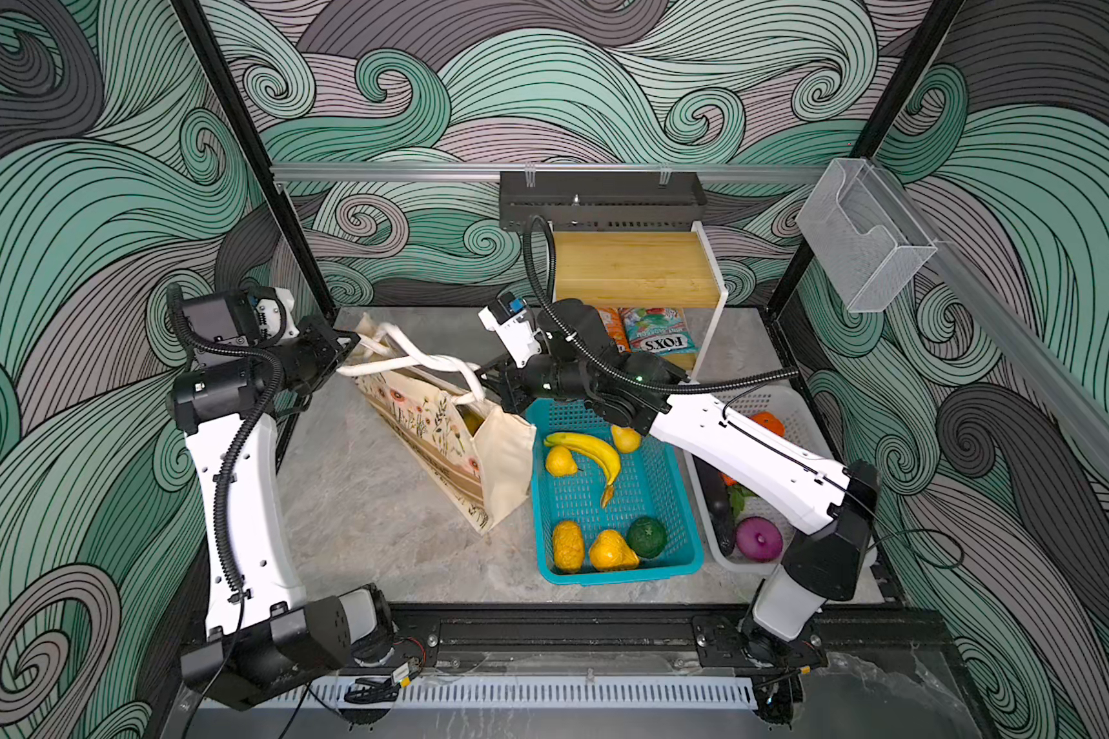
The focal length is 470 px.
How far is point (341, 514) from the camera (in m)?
0.889
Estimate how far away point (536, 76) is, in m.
0.844
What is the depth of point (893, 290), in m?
0.815
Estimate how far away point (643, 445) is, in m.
0.941
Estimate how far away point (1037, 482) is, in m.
0.633
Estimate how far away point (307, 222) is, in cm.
108.0
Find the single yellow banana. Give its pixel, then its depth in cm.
(594, 448), 91.3 cm
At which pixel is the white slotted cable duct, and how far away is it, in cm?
(393, 692), 72.7 cm
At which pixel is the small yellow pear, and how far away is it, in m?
(559, 460), 0.909 m
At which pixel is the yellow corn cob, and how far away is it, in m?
(569, 546), 0.799 m
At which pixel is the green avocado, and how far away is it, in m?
(646, 537), 0.807 m
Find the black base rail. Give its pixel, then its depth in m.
(420, 638), 0.744 m
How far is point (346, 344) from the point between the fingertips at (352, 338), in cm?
3.6
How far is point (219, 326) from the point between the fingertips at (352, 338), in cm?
22.0
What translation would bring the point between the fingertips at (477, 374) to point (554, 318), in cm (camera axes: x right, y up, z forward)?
10.3, 7.0, -19.0
